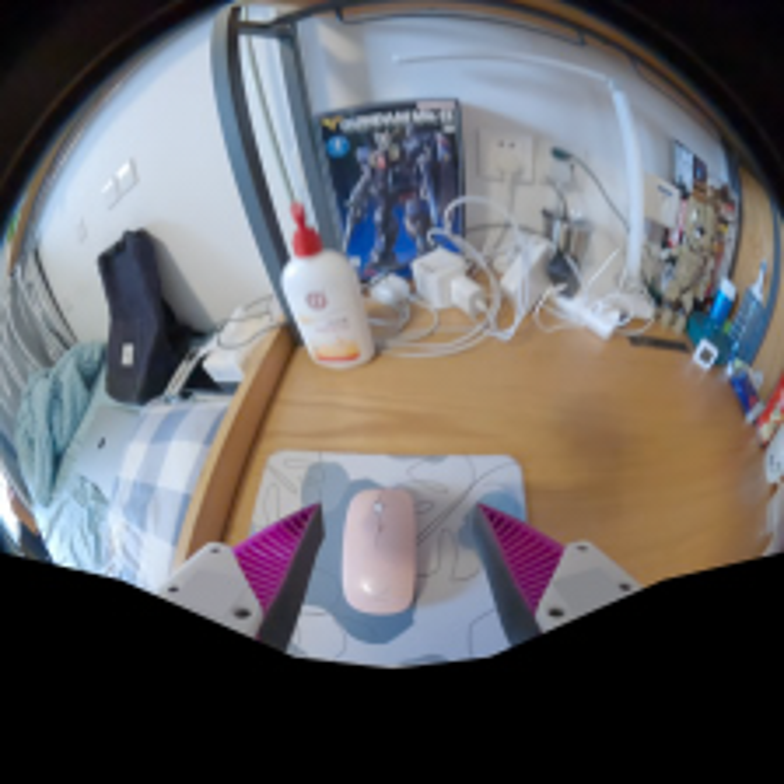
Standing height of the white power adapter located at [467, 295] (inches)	2
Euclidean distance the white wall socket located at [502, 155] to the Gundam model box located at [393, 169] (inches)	7
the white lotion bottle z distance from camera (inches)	11
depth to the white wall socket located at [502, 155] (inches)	13
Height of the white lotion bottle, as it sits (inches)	7
